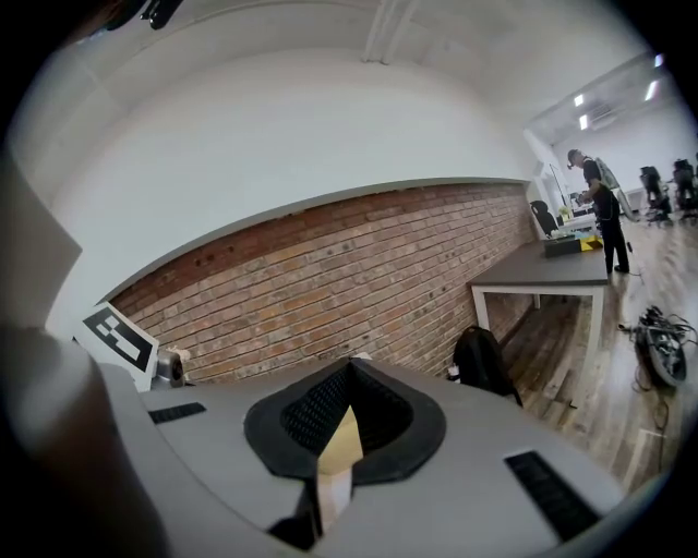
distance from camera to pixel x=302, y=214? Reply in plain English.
Along the camera's viewing axis, pixel x=302, y=214 is 775 millimetres out.

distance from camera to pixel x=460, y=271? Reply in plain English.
Along the camera's viewing axis, pixel x=460, y=271 is 979 millimetres out.

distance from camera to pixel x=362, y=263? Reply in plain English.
Along the camera's viewing axis, pixel x=362, y=263 is 832 millimetres out.

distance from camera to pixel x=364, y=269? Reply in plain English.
Along the camera's viewing axis, pixel x=364, y=269 is 833 millimetres out.

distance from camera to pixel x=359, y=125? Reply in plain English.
Along the camera's viewing axis, pixel x=359, y=125 is 722 millimetres out.

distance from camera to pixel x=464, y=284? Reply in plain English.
Along the camera's viewing axis, pixel x=464, y=284 is 980 millimetres out.

